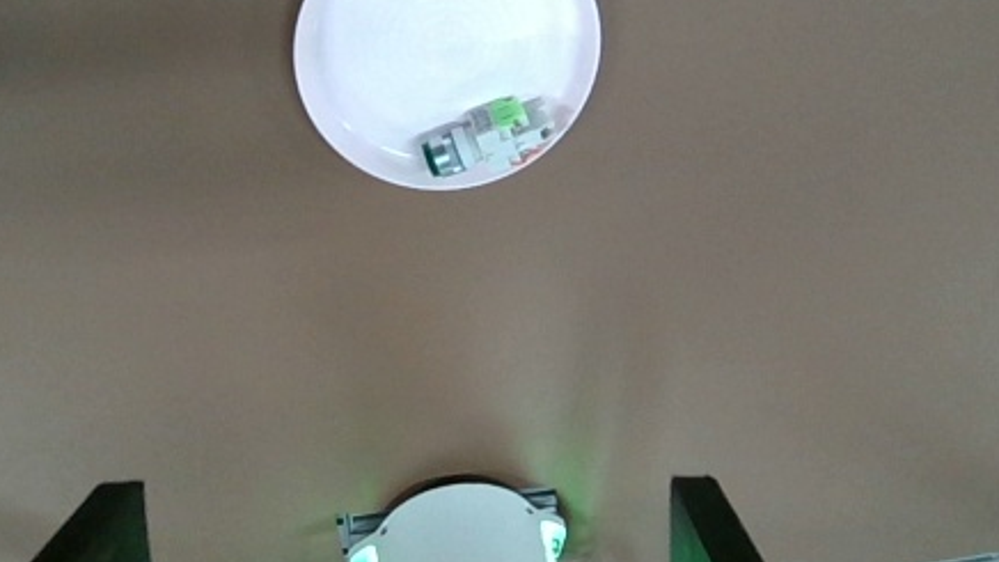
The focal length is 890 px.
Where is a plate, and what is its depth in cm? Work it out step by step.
Pixel: (450, 12)
Edge pixels: (294, 45), (599, 45)
Size in pixels = 599 - 294 = 305 px
Physical size ≈ 18.5 cm
Depth = focal length × physical size / size in pixels = 890 × 18.5 / 305 = 54.0 cm
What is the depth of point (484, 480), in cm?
74.7
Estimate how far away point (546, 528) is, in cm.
75.6
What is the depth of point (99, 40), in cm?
51.3
